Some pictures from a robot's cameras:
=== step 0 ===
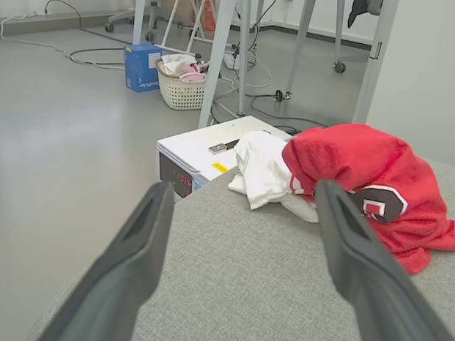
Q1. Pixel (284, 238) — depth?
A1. 1.1 feet

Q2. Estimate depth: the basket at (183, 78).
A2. 4.8 feet

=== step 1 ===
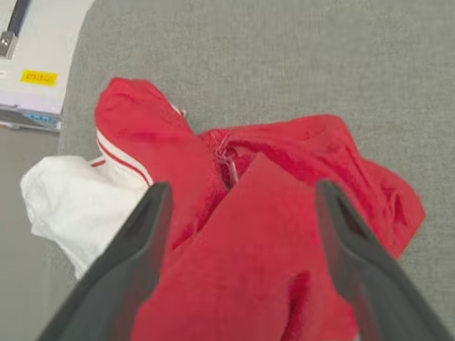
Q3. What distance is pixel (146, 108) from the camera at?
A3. 0.8 feet

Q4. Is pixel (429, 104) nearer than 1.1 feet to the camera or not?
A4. Yep

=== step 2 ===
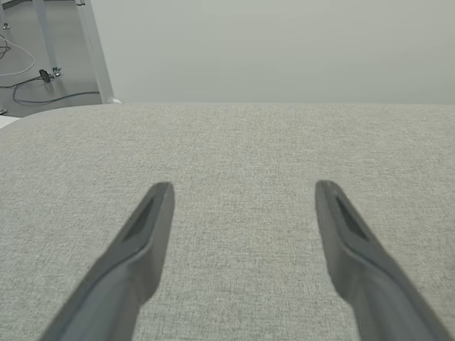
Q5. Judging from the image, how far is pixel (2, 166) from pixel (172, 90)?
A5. 1.3 feet

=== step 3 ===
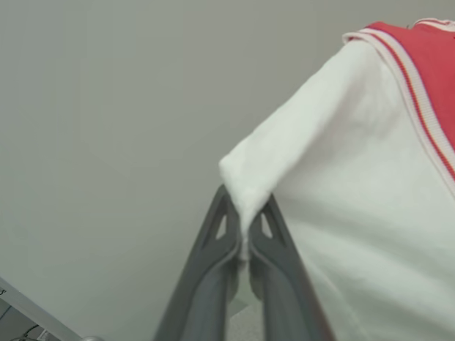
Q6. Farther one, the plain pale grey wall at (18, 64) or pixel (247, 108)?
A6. Pixel (247, 108)

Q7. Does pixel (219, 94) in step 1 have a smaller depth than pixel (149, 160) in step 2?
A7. Yep

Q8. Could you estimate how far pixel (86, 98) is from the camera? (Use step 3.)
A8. 1.4 feet

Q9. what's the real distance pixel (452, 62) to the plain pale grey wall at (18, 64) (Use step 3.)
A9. 1.4 feet

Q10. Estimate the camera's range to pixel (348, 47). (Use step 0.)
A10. 9.2 feet

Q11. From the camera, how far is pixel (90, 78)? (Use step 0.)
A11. 6.3 feet

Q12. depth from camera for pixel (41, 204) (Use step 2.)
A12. 0.9 feet

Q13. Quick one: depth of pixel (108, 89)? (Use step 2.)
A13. 2.3 feet

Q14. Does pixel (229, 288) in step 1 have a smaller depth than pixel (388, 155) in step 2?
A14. Yep

